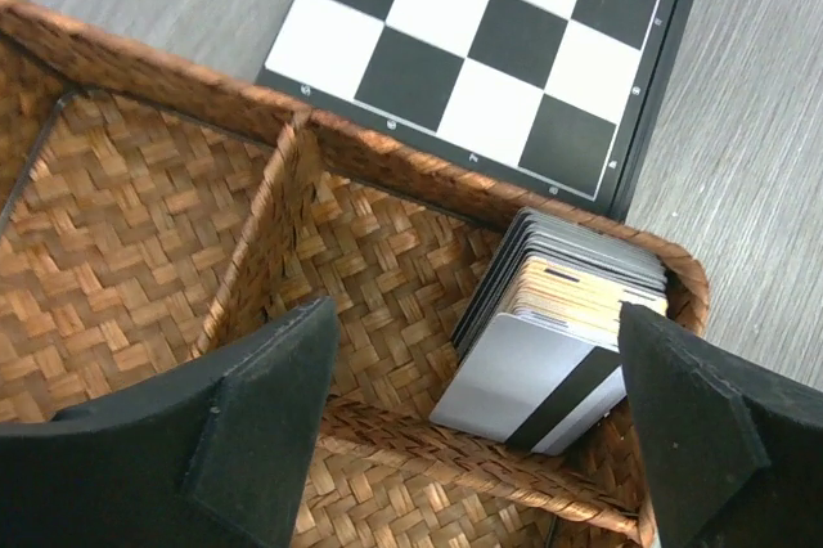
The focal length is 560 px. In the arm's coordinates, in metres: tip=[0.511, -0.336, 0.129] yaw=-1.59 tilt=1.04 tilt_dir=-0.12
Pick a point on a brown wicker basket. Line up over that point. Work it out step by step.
Brown wicker basket: at (149, 219)
Spot straight below the gripper: (438, 319)
Gap right in the picture ≈ -0.122 m
Gap up in the picture ≈ 0.041 m
Picture right, in the arm's axes = (cos(yaw), sin(yaw)) = (cos(-1.59), sin(-1.59)) = (-0.019, -1.000)
Picture up, in the arm's axes = (-sin(yaw), cos(yaw)) = (1.000, -0.019)
Move = gap right * picture right + gap up * picture up = -0.122 * (-0.019, -1.000) + 0.041 * (1.000, -0.019) = (0.043, 0.121) m
New position = tip + move = (0.511, -0.336) + (0.043, 0.121) = (0.554, -0.215) m
Length of the move = sqrt(0.043^2 + 0.121^2) = 0.128 m
Lined up before the move (within 0.02 m)? 0.128 >= 0.02, so no
